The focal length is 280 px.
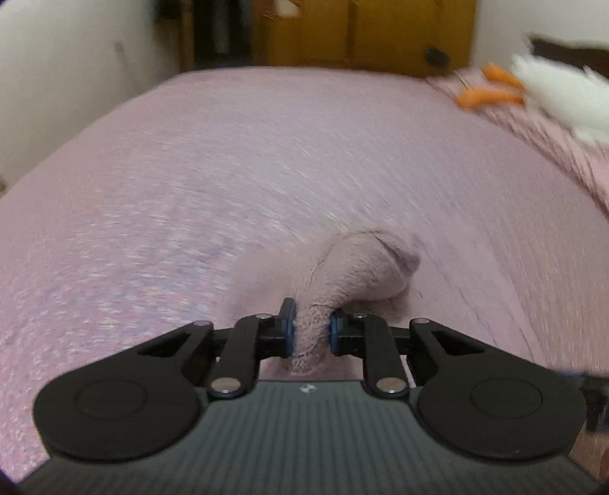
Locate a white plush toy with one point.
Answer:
(563, 99)

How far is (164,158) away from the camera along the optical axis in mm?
365

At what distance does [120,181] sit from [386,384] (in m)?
0.393

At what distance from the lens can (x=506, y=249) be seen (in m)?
0.258

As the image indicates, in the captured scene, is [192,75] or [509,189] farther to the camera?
[192,75]

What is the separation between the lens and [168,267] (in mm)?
214

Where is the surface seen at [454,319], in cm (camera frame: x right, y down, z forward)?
(10.9, 5.8, 18.8)

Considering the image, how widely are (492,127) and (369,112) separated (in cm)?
45.4

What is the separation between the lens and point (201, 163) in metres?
0.354

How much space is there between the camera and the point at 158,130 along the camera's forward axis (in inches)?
17.99

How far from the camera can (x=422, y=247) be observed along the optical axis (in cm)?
25.2

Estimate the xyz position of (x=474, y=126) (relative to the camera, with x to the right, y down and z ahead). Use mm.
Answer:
(470, -333, 662)

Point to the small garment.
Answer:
[353, 266]

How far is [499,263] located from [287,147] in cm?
32.2

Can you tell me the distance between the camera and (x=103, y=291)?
188 mm

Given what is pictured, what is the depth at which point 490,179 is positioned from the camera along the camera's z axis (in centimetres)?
39.4

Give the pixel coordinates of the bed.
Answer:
(266, 144)

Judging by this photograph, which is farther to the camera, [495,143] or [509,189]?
[495,143]

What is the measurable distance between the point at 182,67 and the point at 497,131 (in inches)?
110.32
